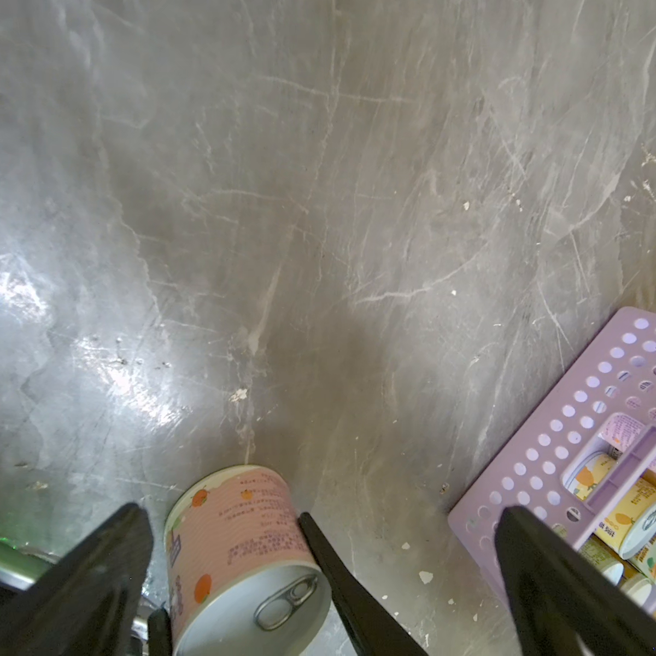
How far away along the pointing direction is the pink-labelled can at x=247, y=579 from the gripper fingertips? -> About 2.9 cm, forward only.
What lateral offset do the fingertips have to make up to be aligned with the pink-labelled can at x=247, y=579? -> From here, 3.0 cm left.
Given the wrist camera frame, should the end effector be moved up or down to point directly at the pink-labelled can at x=247, y=579? -> Camera frame says down.
